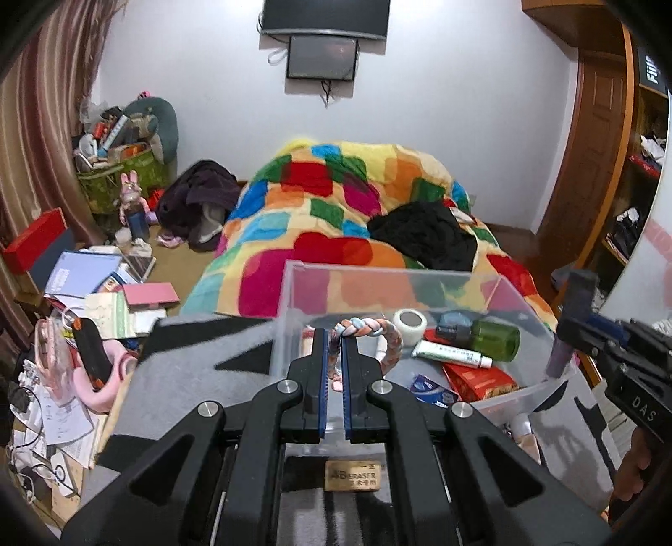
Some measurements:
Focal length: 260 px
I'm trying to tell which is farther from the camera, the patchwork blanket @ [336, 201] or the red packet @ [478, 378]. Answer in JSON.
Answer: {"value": "patchwork blanket"}
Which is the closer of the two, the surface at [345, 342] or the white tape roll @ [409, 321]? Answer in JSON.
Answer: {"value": "surface at [345, 342]"}
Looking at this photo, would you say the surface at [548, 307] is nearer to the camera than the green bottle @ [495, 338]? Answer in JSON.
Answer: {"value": false}
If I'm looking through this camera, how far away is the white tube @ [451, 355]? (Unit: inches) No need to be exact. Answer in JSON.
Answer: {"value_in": 9}
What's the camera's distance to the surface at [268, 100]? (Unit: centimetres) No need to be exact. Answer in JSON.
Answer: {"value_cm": 130}
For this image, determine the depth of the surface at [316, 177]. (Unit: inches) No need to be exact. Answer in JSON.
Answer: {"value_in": 29}
